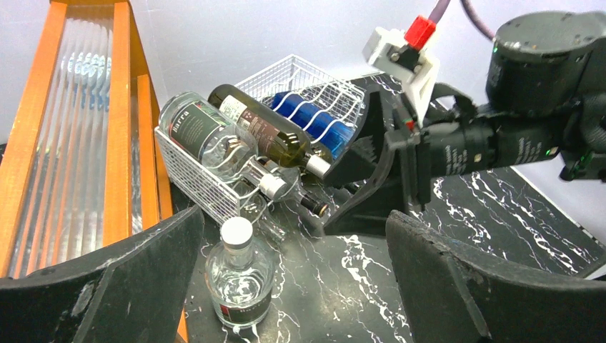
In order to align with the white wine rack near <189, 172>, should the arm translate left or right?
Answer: Left, no doubt.
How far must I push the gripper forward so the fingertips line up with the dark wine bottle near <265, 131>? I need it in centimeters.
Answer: That'd be 30.3 cm.
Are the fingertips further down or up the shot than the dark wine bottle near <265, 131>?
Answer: In the shot, the fingertips appear further down.
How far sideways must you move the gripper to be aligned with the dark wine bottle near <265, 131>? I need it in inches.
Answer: For the dark wine bottle near <265, 131>: 2.0 in to the left.
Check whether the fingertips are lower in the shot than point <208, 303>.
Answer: No.
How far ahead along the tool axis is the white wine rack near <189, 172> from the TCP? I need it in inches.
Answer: About 10.0 in.
